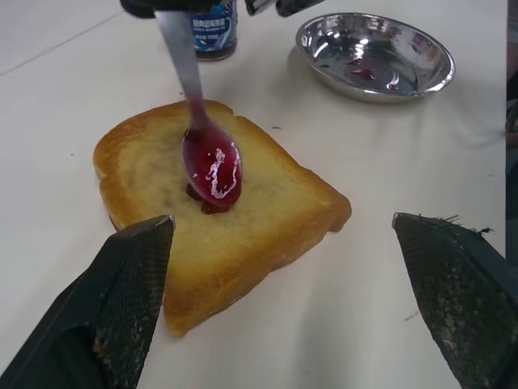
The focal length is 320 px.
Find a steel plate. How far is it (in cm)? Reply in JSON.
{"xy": [376, 57], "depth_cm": 31.1}
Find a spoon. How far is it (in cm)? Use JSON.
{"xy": [200, 130], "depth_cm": 15.4}
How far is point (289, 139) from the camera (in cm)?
23.9
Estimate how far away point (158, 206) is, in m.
0.170
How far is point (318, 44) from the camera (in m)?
0.307
